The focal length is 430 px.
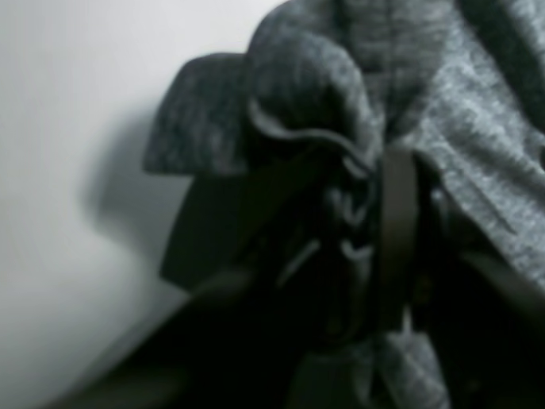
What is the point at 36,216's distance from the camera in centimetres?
15.0

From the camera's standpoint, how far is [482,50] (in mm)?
177

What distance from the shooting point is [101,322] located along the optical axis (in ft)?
0.47

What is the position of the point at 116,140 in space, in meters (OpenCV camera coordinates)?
(-0.049, -0.021, 0.157)

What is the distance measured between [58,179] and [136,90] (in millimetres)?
38

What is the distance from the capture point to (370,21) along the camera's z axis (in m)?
0.11

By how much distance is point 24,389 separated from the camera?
13.9 cm

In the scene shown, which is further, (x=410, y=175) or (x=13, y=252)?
(x=13, y=252)

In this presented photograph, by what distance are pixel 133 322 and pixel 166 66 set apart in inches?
3.44

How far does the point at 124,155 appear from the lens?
0.16 meters

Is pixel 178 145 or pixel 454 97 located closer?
pixel 178 145

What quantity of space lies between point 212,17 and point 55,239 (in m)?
0.09

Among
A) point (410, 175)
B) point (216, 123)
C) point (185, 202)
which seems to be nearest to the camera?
point (410, 175)

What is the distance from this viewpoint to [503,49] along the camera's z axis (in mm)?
175

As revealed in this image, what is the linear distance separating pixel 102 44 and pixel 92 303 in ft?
0.28

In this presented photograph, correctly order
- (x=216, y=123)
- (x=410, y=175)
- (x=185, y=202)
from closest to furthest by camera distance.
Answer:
(x=410, y=175)
(x=216, y=123)
(x=185, y=202)

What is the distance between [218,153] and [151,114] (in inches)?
1.92

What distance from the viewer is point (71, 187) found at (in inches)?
6.00

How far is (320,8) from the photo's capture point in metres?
0.12

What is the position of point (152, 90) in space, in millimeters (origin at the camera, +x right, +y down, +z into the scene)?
(-39, -40, 162)

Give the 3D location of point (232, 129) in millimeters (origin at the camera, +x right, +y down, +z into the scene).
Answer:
(-10, -20, 120)
